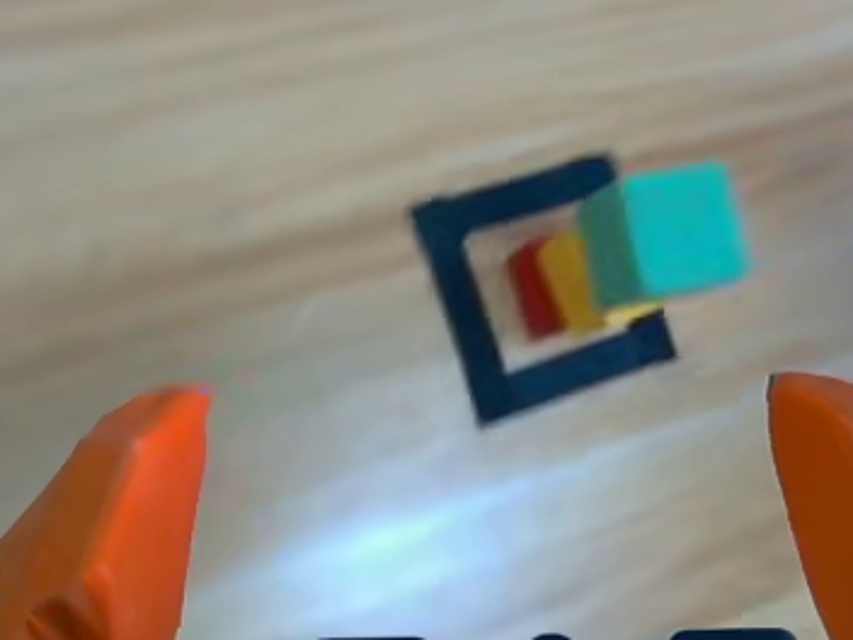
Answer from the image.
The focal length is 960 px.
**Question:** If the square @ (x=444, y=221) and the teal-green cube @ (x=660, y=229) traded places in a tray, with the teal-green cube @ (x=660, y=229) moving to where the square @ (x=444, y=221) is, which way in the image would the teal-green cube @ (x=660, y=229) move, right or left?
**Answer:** left

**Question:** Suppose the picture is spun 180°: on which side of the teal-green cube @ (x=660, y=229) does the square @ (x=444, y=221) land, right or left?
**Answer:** right

